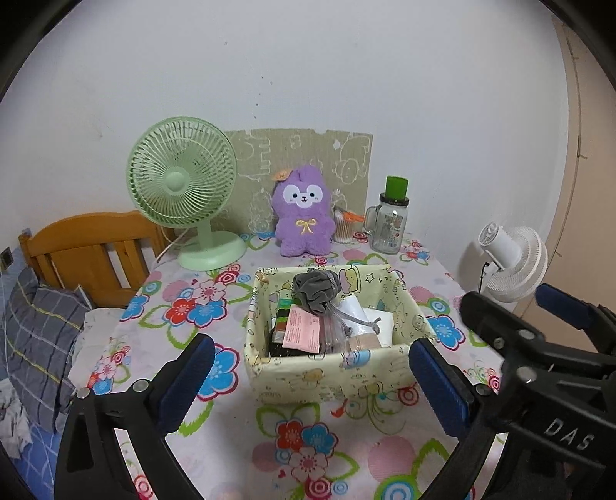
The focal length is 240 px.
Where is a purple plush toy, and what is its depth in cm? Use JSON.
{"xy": [303, 214], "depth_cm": 51.4}
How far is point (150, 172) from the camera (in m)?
0.32
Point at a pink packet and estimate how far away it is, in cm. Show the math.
Pixel: (302, 329)
Opposite edges: (286, 325), (320, 332)
Apparent span = √((320 - 286)² + (332 - 325)²) = 35 px
True span ≈ 4.0 cm
Distance = focal length × true span / apparent span = 240 × 4.0 / 35 = 27.4 cm
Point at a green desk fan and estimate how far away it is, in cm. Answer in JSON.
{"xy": [183, 192], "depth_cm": 34.8}
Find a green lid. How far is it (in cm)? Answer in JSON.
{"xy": [396, 188], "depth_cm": 48.8}
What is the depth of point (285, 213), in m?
0.52
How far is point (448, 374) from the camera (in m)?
0.07
